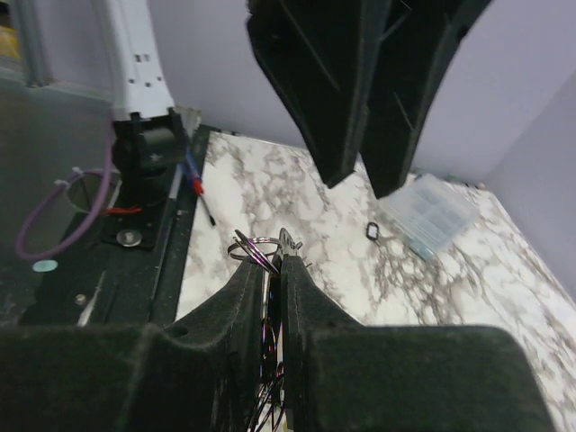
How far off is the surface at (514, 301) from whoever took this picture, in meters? Maybe 0.614 m.
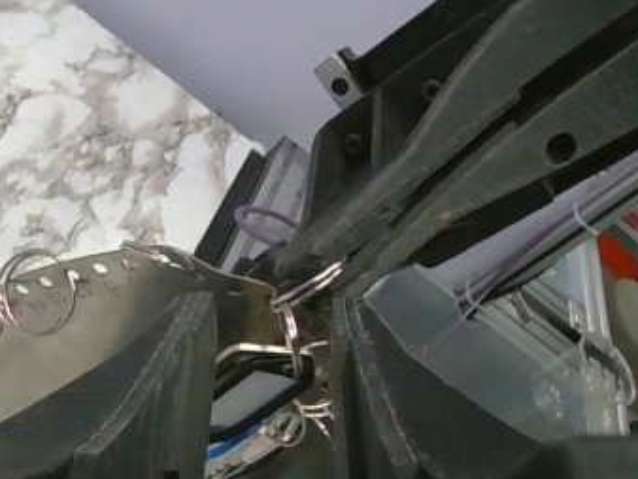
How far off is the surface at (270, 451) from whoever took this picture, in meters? Maybe 0.194 m.
